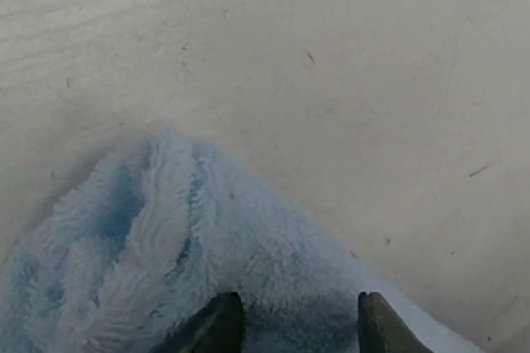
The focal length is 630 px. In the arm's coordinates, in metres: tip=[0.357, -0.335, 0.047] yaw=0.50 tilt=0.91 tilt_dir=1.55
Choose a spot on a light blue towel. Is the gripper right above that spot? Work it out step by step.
Light blue towel: pixel (169, 225)
Where the gripper would land: (294, 298)
Gap right in the image ~ -0.027 m
Gap up in the image ~ 0.018 m
Image right, in the arm's axes = (cos(yaw), sin(yaw)) = (cos(0.50), sin(0.50)) = (0.878, 0.479)
Image up, in the arm's axes = (-sin(yaw), cos(yaw)) = (-0.479, 0.878)
Move = gap right * image right + gap up * image up = -0.027 * (0.878, 0.479) + 0.018 * (-0.479, 0.878) = (-0.032, 0.003) m
Goal = tip + move = (0.357, -0.335) + (-0.032, 0.003) = (0.325, -0.332) m
Distance to move = sqrt((-0.032)**2 + 0.003**2) = 0.032 m
Lined up (within 0.02 m)? 0.032 >= 0.02, so no
